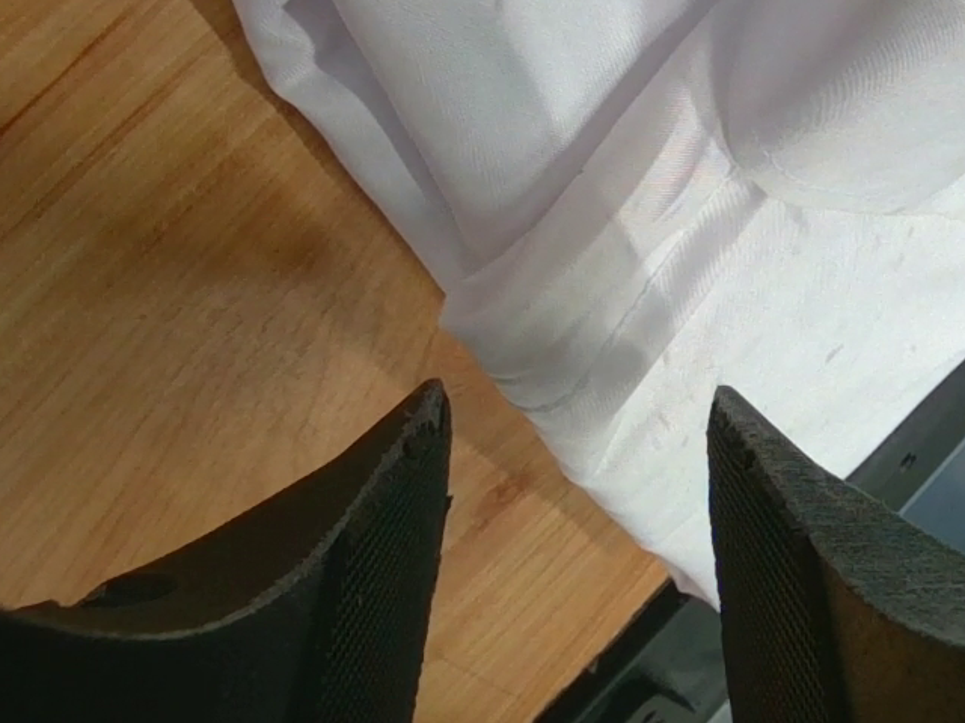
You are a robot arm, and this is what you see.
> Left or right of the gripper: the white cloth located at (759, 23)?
Right
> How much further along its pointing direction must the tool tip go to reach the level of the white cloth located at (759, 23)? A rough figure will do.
0.04 meters
